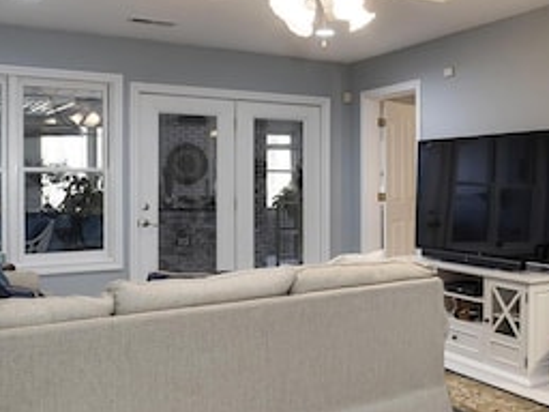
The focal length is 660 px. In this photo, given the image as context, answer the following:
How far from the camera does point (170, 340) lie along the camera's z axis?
238 cm

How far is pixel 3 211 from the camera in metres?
5.32

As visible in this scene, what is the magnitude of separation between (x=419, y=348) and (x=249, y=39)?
11.2 feet

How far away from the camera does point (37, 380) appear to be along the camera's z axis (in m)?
2.19

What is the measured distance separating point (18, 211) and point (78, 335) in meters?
3.38

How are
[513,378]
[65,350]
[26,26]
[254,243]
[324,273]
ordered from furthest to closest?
[254,243]
[26,26]
[513,378]
[324,273]
[65,350]

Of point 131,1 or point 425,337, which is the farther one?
point 131,1

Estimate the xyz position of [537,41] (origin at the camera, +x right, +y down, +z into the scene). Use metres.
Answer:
(1.80, -1.13, 4.25)

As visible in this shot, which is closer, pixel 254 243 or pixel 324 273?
pixel 324 273

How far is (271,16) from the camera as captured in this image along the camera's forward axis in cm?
469

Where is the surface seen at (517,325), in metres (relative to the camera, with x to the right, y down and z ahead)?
(1.47, 0.71, 3.83)

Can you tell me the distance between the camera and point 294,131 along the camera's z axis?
6.36 meters

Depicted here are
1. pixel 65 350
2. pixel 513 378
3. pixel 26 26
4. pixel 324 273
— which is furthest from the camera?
pixel 26 26

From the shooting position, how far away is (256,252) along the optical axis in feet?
20.4

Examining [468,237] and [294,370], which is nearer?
[294,370]

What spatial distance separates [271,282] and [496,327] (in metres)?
2.01

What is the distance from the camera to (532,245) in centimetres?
394

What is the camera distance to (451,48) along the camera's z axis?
5.06m

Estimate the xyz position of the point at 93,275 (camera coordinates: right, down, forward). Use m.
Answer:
(-1.40, 0.54, 5.59)

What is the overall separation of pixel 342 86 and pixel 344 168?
81 cm

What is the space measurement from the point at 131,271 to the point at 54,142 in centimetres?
119

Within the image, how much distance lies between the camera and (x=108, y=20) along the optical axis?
4.99 metres

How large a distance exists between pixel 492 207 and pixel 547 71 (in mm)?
987
